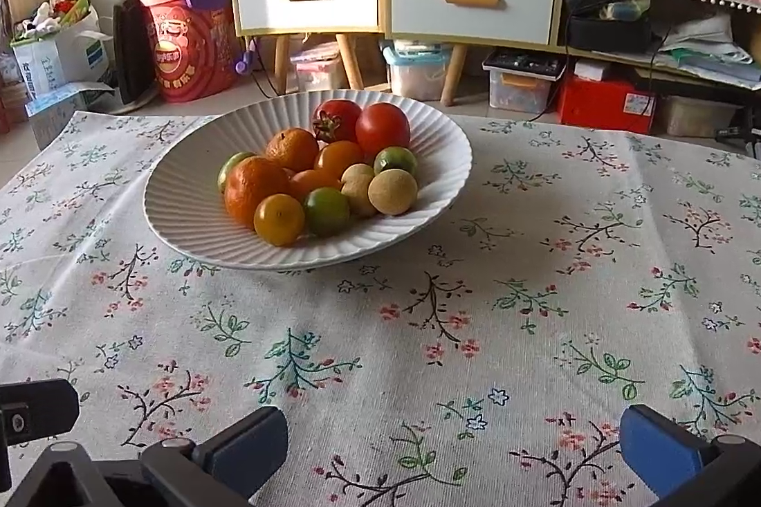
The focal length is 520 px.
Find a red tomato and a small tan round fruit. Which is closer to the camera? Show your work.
Red tomato: pixel (382, 124), depth ≈ 31.3 cm
Small tan round fruit: pixel (393, 189), depth ≈ 27.1 cm
Depths: 27.1 < 31.3
Answer: small tan round fruit
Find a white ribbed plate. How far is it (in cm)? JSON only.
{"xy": [182, 202], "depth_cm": 28.1}
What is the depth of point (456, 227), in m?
0.319
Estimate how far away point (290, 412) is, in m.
0.216
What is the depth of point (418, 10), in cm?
101.3
